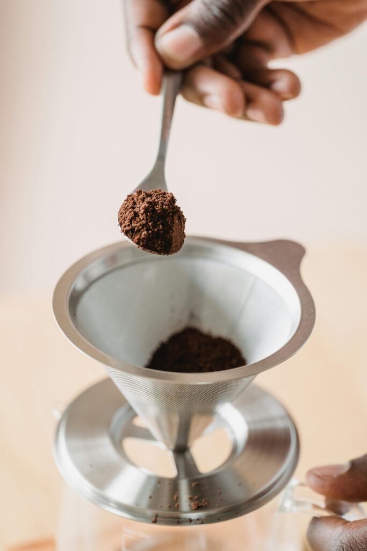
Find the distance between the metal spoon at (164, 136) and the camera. 0.457 m.
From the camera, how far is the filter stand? 0.423 m.
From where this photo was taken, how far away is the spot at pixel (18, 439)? 0.454 m.
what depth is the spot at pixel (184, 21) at 0.468 m.
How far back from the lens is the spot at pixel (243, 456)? 0.438 m.
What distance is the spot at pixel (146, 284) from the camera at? 0.467 m.
